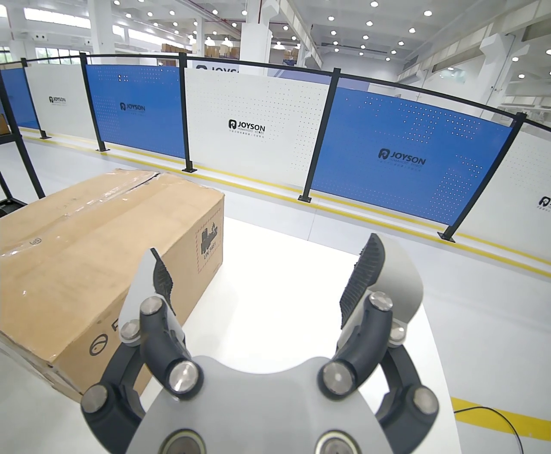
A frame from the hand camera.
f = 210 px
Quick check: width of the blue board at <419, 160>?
0.957 m
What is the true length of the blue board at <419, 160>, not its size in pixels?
1.413 m
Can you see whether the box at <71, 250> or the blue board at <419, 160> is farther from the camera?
The blue board
